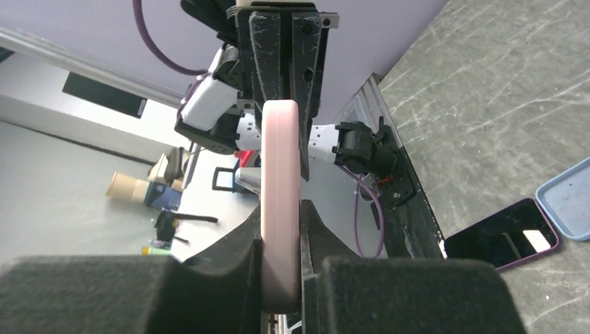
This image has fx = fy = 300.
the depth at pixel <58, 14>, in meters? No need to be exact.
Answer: It's 0.65 m away.
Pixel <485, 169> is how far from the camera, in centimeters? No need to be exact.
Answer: Roughly 46 cm from the viewpoint.
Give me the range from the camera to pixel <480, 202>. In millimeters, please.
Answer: About 453 mm.
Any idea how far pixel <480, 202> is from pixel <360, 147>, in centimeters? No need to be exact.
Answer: Best guess: 21 cm.
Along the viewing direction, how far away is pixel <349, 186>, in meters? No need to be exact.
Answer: The depth is 0.75 m.
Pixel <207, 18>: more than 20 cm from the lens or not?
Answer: yep
